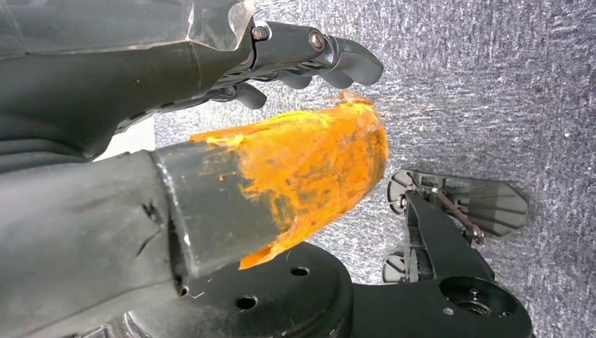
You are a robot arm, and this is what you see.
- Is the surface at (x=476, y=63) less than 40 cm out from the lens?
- No.
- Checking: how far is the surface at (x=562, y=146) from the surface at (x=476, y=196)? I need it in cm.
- ~15.7 cm.
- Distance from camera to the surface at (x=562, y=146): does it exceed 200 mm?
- Yes.
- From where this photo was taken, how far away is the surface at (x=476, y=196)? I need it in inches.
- ~22.9 in.
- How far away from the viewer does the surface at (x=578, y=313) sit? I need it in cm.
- ~53.1 cm.
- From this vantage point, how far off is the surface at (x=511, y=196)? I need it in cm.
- ~54.9 cm.
